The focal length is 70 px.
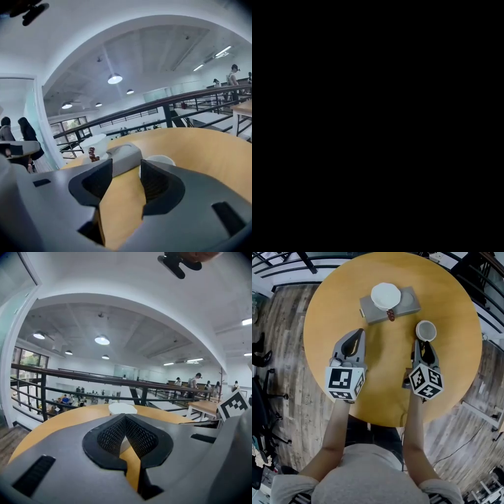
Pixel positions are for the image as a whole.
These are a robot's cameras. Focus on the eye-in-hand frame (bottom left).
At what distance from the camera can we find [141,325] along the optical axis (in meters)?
3.00

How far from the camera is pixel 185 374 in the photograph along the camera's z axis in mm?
4986

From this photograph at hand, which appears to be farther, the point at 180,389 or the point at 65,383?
the point at 65,383

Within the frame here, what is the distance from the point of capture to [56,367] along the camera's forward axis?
14.900 feet

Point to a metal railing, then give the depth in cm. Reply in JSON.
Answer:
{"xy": [112, 381], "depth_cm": 81.8}

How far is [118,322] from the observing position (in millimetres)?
2814

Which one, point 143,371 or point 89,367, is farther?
point 143,371

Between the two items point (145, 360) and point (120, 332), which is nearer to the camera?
point (120, 332)

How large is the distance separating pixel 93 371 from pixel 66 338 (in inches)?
120.44

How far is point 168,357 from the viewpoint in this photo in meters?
5.61

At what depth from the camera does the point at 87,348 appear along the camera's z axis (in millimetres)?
4926

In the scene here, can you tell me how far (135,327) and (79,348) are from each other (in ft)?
14.04

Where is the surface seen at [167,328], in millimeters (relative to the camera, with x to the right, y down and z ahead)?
(1895, -2216, 2798)

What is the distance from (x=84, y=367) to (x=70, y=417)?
584.3 cm

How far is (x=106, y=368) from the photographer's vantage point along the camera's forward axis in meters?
5.77

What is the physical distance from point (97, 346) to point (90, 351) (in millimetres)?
601

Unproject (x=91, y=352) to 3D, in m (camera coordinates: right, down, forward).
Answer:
(-2.595, -1.911, 5.142)

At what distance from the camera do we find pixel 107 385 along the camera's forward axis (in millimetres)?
5982
